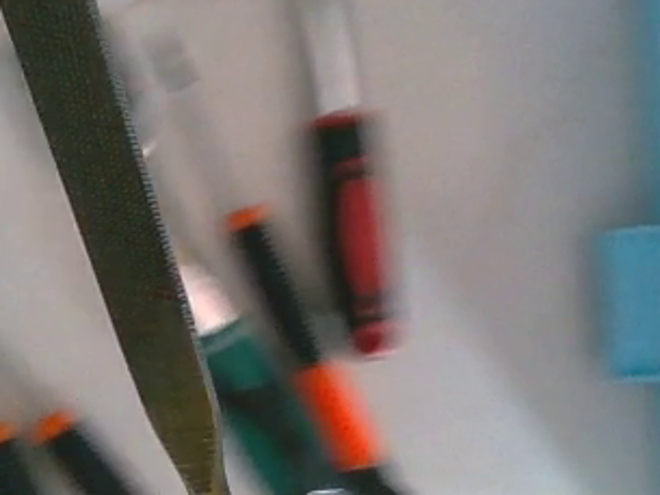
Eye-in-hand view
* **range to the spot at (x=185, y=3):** 22.4 cm
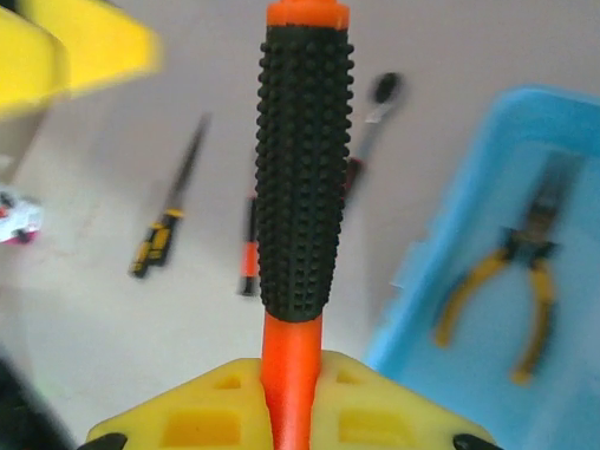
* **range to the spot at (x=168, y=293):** 47.1 cm
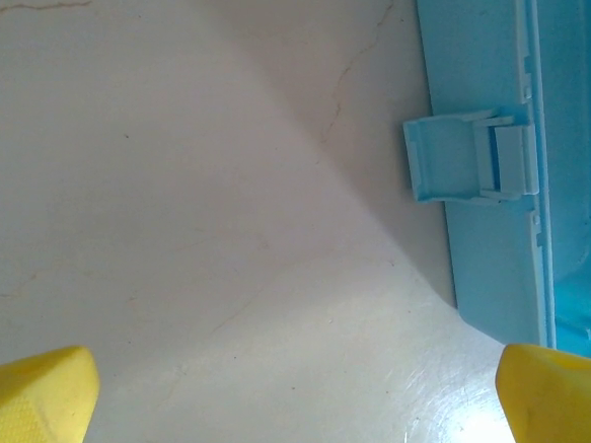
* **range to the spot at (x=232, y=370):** 21.5 cm
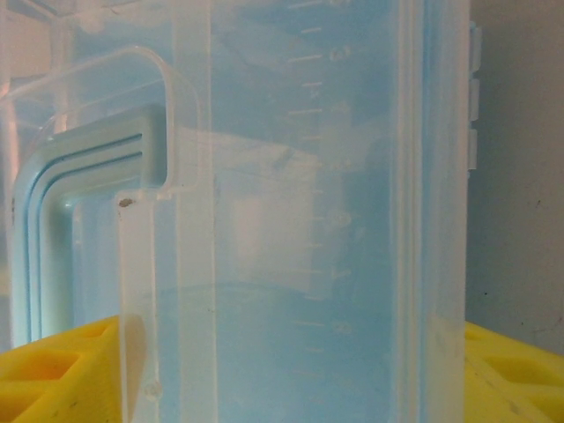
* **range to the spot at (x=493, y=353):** 7.1 cm
